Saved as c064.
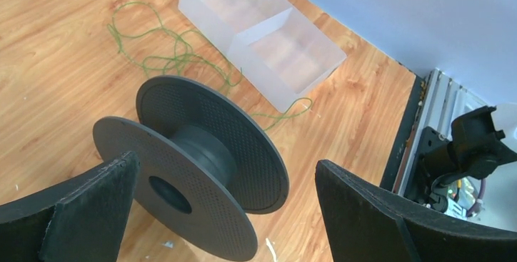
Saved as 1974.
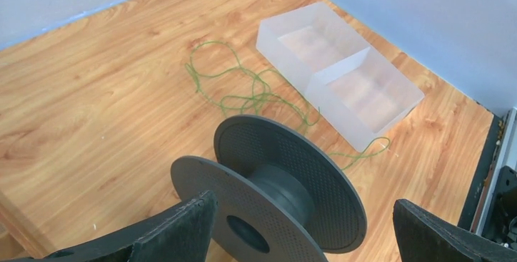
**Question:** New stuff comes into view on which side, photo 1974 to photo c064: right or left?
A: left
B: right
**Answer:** B

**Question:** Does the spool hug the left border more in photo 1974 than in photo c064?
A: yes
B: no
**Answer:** B

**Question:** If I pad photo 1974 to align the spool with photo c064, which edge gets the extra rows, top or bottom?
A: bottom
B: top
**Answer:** A

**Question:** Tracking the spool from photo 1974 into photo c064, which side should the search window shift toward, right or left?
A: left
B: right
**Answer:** A

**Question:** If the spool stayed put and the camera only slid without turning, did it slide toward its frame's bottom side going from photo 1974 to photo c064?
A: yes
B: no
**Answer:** A

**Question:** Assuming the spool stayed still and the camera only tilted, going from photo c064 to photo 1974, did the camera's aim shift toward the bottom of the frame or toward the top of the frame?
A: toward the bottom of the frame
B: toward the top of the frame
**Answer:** B

